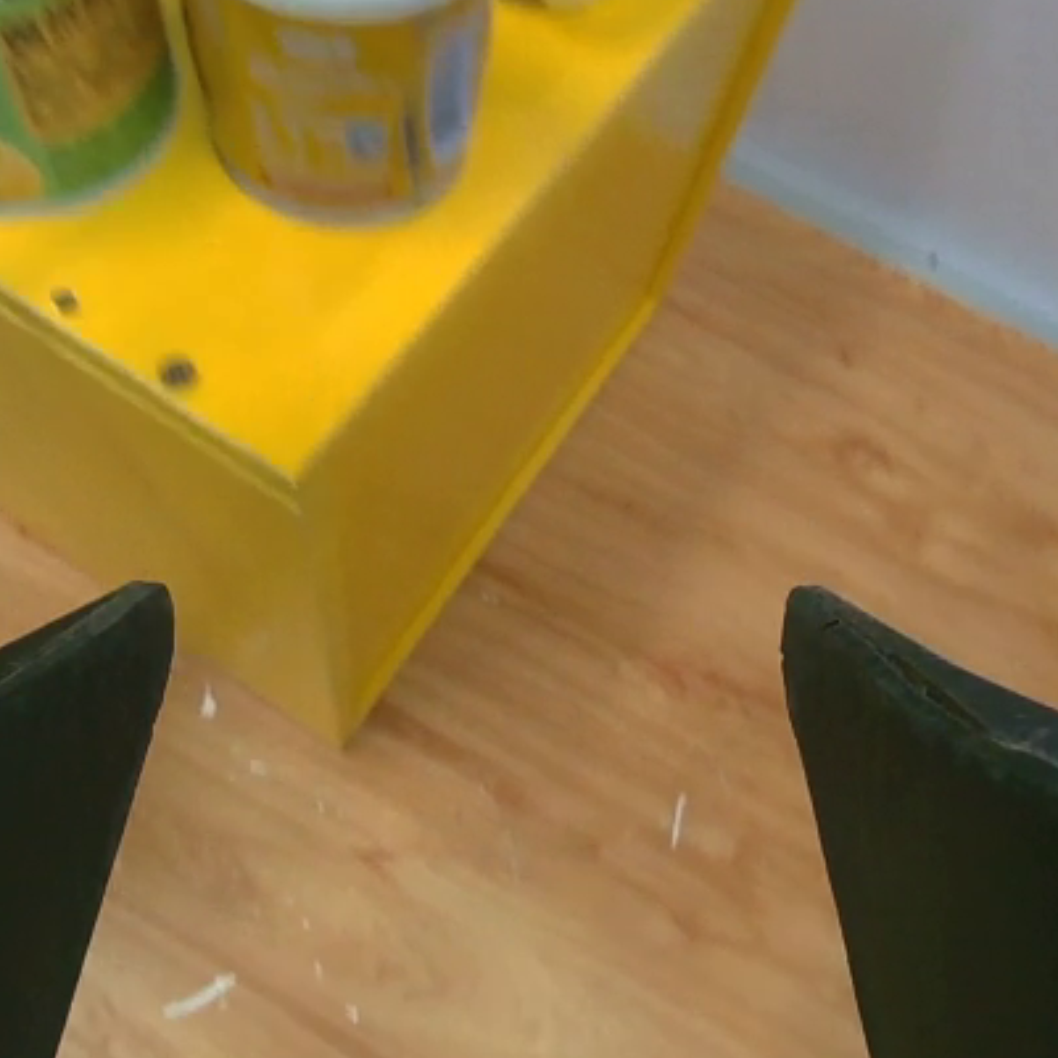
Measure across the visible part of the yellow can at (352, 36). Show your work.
Physical size ≈ 6.1 cm
Opposite edges: (191, 36), (489, 36)
Apparent size = 489 − 191 = 298 px
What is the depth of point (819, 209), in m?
0.726
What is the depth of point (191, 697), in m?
0.534
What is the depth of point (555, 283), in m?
0.346
